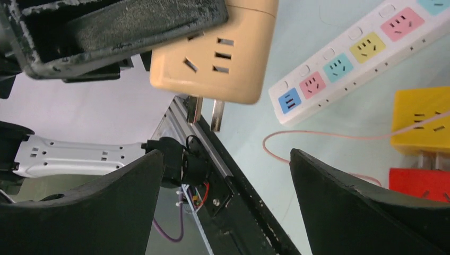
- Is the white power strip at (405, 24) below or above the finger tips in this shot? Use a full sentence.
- In the shot, the white power strip at (405, 24) is above the finger tips.
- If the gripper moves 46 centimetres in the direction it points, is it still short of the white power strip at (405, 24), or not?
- no
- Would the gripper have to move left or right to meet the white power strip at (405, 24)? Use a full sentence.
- The side of the gripper that the white power strip at (405, 24) is on is the right.
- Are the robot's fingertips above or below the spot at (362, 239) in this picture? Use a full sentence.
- In the picture, the robot's fingertips are above the spot at (362, 239).
